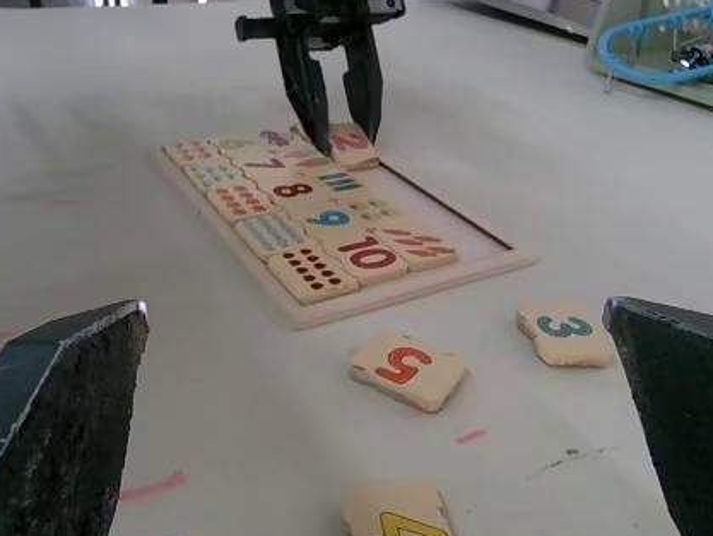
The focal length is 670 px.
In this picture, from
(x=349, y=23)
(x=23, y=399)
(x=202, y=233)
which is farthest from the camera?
(x=349, y=23)

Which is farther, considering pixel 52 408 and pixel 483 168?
pixel 483 168

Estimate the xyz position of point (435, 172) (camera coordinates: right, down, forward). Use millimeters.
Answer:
(45, -55, 392)

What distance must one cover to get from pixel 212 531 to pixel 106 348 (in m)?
0.11

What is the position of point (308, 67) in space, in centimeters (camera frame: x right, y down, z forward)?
(-2.8, -11.4, 38.3)

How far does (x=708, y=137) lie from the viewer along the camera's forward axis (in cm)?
48.1

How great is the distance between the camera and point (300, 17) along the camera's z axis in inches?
14.76

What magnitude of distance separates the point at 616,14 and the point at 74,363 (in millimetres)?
629

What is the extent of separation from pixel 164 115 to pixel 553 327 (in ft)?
1.00

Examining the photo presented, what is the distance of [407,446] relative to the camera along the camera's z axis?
0.21 meters

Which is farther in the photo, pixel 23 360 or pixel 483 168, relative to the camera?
pixel 483 168

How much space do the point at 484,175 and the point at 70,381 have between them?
1.133 ft

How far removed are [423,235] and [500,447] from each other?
13.0 centimetres

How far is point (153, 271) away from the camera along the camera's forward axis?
28.2 cm

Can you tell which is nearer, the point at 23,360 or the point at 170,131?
the point at 23,360

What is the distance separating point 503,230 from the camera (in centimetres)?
33.7

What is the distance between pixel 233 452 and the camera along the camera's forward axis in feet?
0.65

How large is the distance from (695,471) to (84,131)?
41.2 cm

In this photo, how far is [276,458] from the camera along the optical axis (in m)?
0.20

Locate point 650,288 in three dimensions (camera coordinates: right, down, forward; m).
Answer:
(0.128, 0.009, 0.298)

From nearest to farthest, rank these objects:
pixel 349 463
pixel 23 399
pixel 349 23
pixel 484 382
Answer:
pixel 23 399
pixel 349 463
pixel 484 382
pixel 349 23

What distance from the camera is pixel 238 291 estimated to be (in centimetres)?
27.4

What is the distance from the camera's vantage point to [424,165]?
401mm
